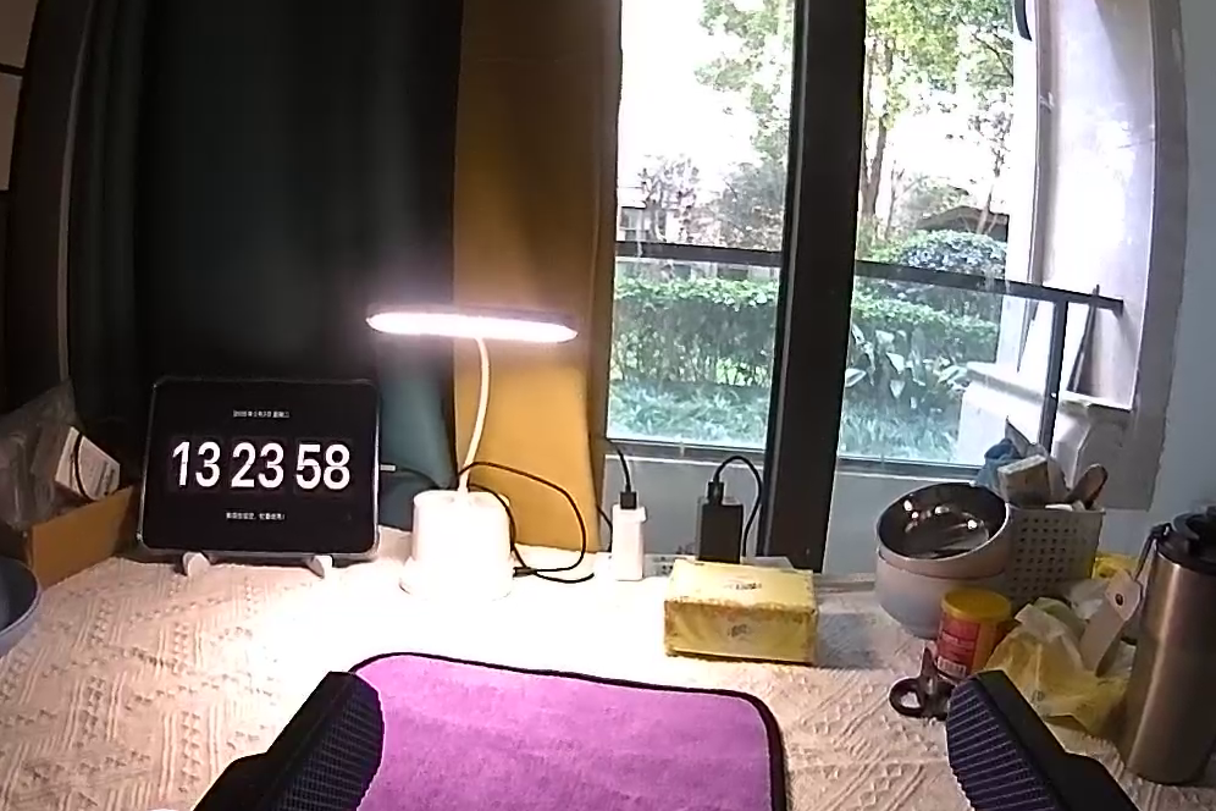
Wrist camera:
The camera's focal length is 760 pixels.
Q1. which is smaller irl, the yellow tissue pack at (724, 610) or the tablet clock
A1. yellow tissue pack

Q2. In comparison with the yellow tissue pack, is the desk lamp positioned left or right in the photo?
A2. left

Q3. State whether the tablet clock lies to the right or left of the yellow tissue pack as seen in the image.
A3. left

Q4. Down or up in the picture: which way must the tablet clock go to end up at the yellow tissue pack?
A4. down

